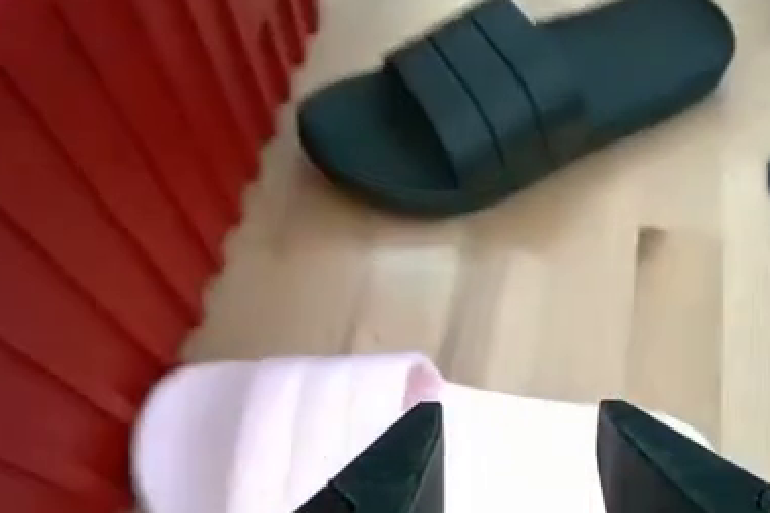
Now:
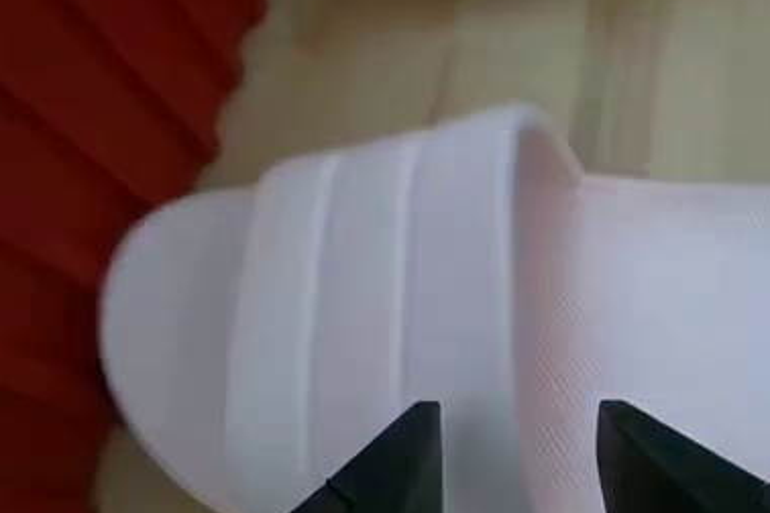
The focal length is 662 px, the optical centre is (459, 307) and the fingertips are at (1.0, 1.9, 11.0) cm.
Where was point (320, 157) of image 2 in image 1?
[294, 358]
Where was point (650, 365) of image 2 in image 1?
[469, 505]
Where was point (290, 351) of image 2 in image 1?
[272, 486]
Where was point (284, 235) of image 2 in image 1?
[270, 415]
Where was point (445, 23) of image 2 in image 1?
[366, 249]
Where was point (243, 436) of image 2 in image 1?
out of view
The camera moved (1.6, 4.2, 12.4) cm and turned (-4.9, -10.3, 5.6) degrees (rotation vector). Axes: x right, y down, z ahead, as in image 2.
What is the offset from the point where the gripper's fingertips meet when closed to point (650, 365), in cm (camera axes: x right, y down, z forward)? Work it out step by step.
Same point in image 1: (469, 505)
Lens distortion: small
Without the rotation = (469, 505) rotated by (4.9, 10.3, -5.6) degrees = (605, 440)
Disparity in y = 440 - 365 = 75 px
Pixels from centre = 440 - 307 = 133 px
Depth = (focal length × move down - pixels from centre × move ahead) / disparity = (662 × 4.2 - 133 × 12.4) / 75 = (2780.4 - 1649.2) / 75 = 1131.2 / 75 = 15.1 cm
Right of the camera = (x - centre x) × depth / focal length = (650 - 459) × 15.1 / 662 = 4.4 cm
Down from the camera = (y - centre y) × depth / focal length = (365 - 307) × 15.1 / 662 = 1.3 cm
Offset = (right, down, depth) - fingertips = (4.4, 1.3, 15.1) - (1.0, 1.9, 11.0) = (3.4, -0.6, 4.1) cm
Between the fingers? no
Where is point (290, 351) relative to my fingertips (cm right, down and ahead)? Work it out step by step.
Same point in image 1: (272, 486)
Lens distortion: small
Without the rotation = (272, 486) rotated by (4.9, 10.3, -5.6) degrees = (412, 433)
Disparity in x = 412 - 290 = 122 px
Pixels from centre = 412 - 459 = -47 px
Depth = (focal length × move right - pixels from centre × move ahead) / disparity = (662 × 1.6 - (-47) × 12.4) / 122 = (1059.2 - (-582.8)) / 122 = 1642 / 122 = 13.5 cm
Right of the camera = (x - centre x) × depth / focal length = (290 - 459) × 13.5 / 662 = -3.4 cm
Down from the camera = (y - centre y) × depth / focal length = (351 - 307) × 13.5 / 662 = 0.9 cm
Offset = (right, down, depth) - fingertips = (-3.4, 0.9, 13.5) - (1.0, 1.9, 11.0) = (-4.4, -1.0, 2.5) cm
Between the fingers? no
